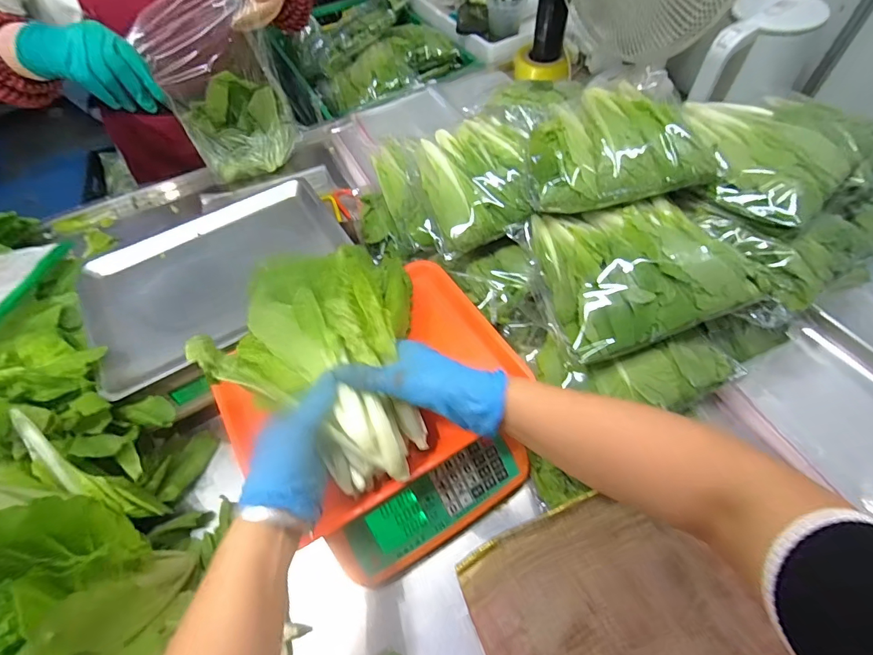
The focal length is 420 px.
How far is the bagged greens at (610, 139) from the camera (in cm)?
53.2
